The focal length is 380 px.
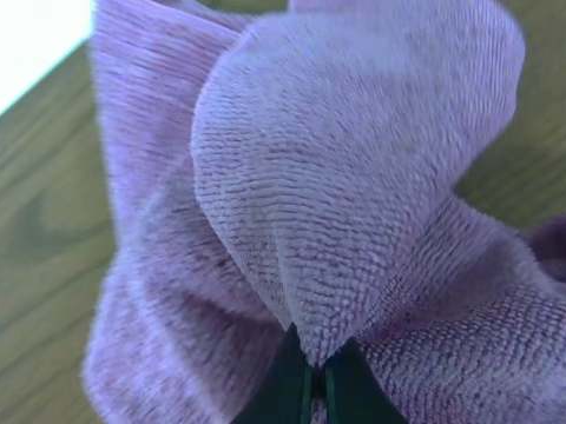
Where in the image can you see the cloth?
[351, 178]

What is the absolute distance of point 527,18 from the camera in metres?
0.14

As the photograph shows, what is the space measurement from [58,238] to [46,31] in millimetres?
117

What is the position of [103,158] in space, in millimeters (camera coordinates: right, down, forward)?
(-90, -27, 200)

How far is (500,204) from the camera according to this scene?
131 mm

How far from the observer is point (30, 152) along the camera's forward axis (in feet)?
0.72

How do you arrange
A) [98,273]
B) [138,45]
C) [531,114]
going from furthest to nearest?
[98,273]
[138,45]
[531,114]

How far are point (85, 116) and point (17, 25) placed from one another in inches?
2.46

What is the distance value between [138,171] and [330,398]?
4.92 inches

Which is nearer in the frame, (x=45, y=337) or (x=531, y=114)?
(x=531, y=114)

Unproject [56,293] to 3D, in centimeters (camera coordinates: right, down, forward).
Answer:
(-10.9, 4.0, 19.3)

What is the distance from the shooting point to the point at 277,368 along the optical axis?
2.88 inches

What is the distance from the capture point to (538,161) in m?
0.13

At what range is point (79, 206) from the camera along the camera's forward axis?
0.20 metres

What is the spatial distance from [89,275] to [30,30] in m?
0.14

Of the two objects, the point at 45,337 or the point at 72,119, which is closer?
the point at 45,337

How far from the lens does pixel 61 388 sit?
18.2 cm

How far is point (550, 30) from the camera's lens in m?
0.14
